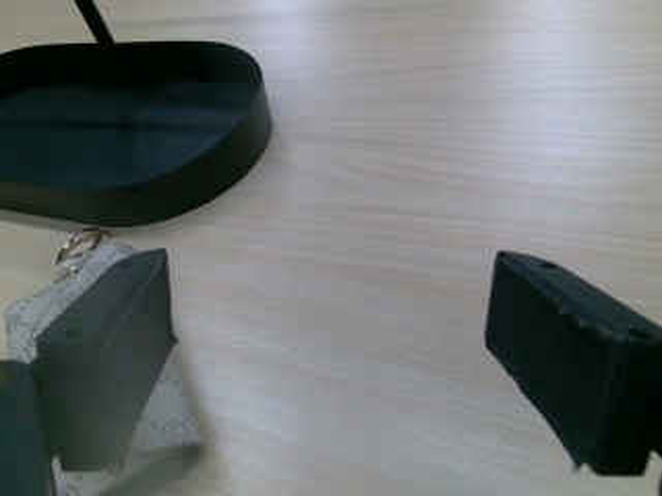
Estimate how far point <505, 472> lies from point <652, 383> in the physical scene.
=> Best guess: 9.3 centimetres.
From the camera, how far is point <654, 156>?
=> Somewhere near 22.7 centimetres.
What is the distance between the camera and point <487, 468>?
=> Approximately 14.7 centimetres.
